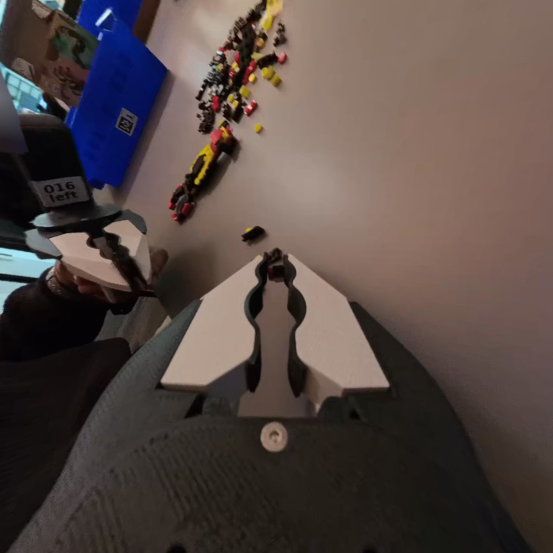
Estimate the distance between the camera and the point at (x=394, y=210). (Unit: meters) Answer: Looks like 0.134 m.
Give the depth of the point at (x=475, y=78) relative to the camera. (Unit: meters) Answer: That's 0.121 m.
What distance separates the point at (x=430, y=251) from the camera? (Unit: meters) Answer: I'd estimate 0.118 m.
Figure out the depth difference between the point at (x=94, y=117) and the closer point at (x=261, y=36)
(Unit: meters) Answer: Around 0.180 m, I think.
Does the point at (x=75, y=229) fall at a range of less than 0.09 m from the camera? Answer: No
